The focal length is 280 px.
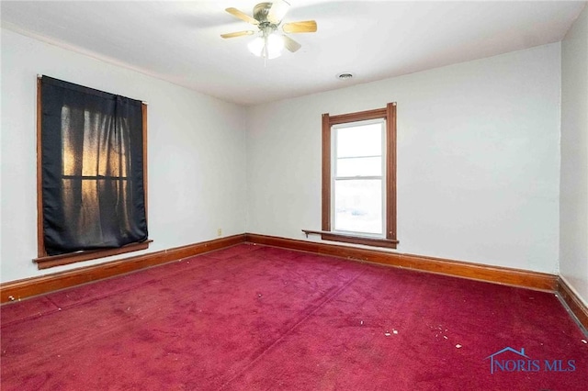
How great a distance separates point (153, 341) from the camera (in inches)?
80.6

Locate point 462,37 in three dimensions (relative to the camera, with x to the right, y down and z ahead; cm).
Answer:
(170, -160, 283)

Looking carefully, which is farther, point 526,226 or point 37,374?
point 526,226

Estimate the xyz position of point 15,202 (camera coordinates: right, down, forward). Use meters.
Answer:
(-2.72, 0.07, 2.74)

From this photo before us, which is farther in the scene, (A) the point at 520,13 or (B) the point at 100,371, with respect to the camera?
(A) the point at 520,13

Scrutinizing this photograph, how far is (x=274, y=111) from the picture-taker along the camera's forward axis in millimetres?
5148

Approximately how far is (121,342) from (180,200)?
8.38 feet

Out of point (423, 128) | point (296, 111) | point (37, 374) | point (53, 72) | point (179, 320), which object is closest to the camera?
point (37, 374)

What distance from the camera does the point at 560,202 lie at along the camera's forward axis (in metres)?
2.92

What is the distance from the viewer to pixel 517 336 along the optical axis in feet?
6.97

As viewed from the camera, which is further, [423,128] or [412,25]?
[423,128]

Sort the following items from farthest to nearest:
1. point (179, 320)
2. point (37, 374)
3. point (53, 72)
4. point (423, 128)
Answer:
point (423, 128)
point (53, 72)
point (179, 320)
point (37, 374)

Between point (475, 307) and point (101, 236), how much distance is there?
13.4 feet

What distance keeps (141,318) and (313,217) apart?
2916 millimetres

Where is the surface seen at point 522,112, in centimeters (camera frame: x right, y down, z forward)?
(253, -92, 311)

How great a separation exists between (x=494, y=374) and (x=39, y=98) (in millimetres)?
4498

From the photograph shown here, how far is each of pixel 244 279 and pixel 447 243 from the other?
2.59 metres

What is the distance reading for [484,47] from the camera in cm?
303

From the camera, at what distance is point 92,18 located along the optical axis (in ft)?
8.19

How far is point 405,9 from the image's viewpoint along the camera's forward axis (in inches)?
93.6

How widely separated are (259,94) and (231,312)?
349cm

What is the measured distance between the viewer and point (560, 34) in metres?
2.79

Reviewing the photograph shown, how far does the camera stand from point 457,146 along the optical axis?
3.49 m
